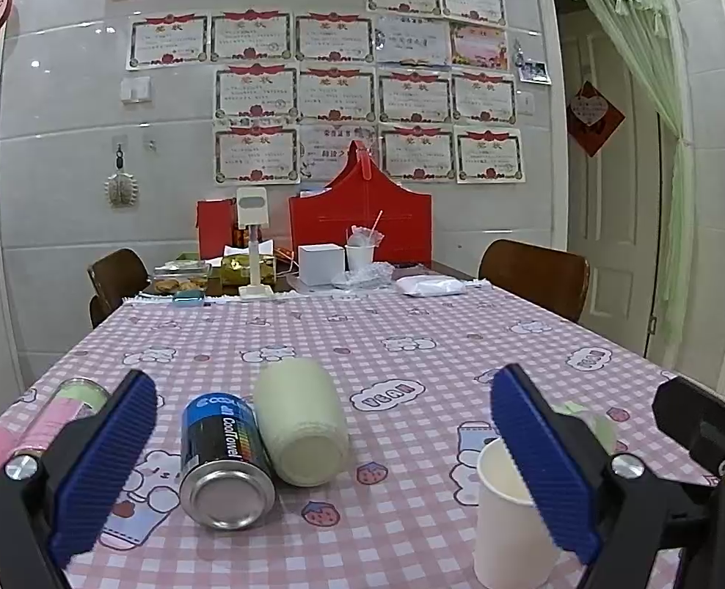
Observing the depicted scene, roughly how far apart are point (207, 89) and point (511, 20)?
115.1 centimetres

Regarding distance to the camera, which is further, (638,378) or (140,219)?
(140,219)

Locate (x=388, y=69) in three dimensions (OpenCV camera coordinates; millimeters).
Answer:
(99, -748, 1382)

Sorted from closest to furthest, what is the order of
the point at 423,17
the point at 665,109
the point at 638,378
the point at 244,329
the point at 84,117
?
the point at 638,378, the point at 244,329, the point at 84,117, the point at 423,17, the point at 665,109

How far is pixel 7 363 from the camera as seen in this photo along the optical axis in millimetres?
1246

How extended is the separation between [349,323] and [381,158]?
2.747 feet

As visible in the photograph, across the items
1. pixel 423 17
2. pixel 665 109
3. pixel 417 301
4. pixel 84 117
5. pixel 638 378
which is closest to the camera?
pixel 638 378

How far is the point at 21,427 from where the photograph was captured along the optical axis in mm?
358

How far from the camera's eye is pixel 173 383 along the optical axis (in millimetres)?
519

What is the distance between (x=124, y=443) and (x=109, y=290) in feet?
3.106

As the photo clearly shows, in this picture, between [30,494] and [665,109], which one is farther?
[665,109]

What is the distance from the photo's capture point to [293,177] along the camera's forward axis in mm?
1401

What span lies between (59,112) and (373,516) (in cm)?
153.8

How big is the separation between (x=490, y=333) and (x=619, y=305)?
6.311 ft

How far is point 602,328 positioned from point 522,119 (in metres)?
1.384

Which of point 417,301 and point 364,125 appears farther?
point 364,125

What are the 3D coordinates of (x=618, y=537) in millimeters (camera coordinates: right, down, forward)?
(43, 41, 58)

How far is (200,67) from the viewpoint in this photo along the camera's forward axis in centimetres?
125.4

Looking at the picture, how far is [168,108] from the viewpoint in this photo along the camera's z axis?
1.263 m

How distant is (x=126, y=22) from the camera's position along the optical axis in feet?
3.786

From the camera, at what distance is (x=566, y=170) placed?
63.20 inches

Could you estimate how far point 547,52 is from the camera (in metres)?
1.483

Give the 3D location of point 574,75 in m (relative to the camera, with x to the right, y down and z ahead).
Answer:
(1.219, -1.183, 2.123)
